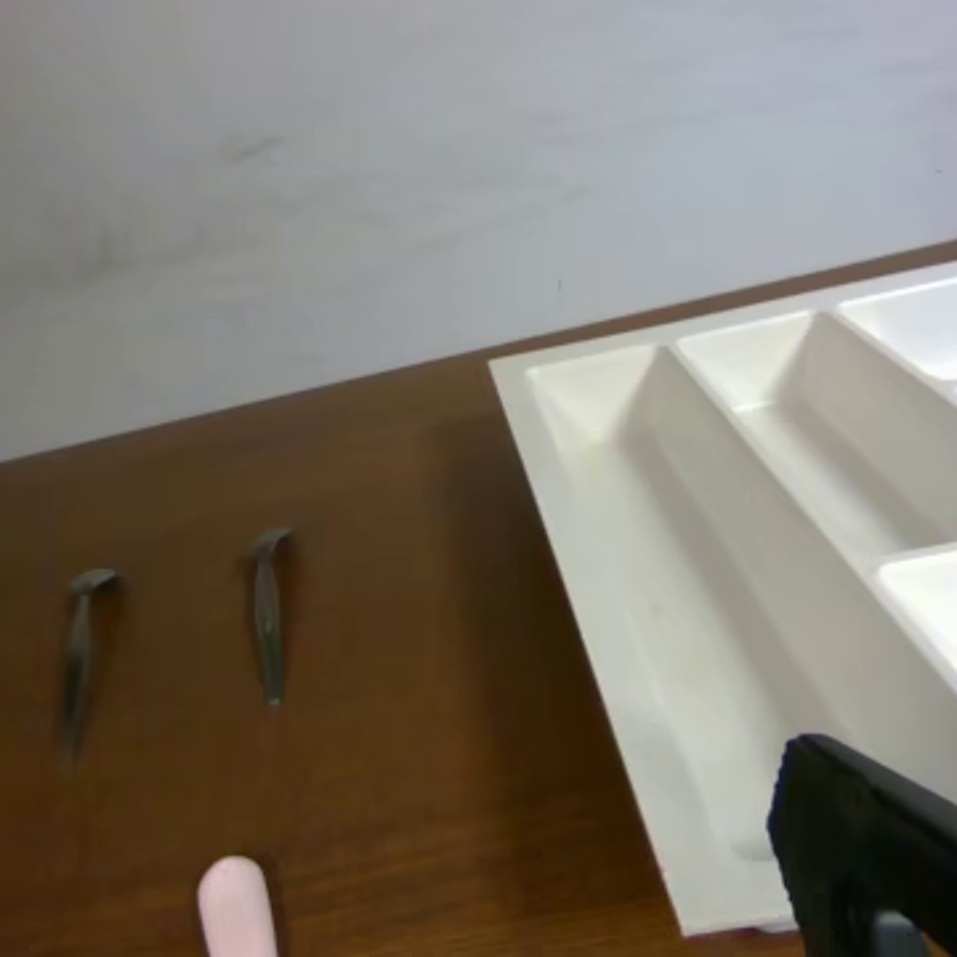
The shiny metal cutlery handle at <267, 594>, left or right of the fingertips, and how much? Report lengths in mm. Roughly is fine. Answer: It's 52 mm to the left.
I want to know how far the shiny metal cutlery handle at <267, 594> is from the camera. Report lengths in mm. Roughly is fine. Answer: About 421 mm.
